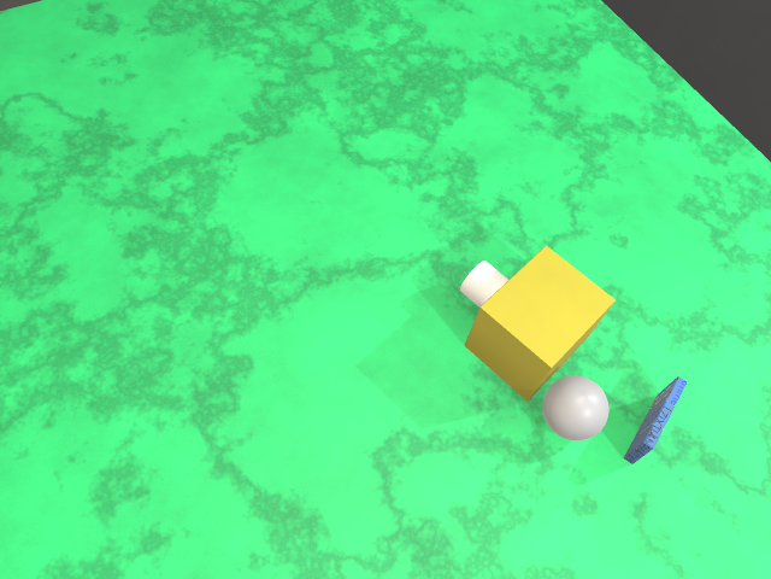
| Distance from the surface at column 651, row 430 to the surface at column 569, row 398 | 6 centimeters |
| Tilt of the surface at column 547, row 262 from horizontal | 0 deg |
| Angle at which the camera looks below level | 59 deg |
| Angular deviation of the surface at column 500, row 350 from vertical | 0 deg |
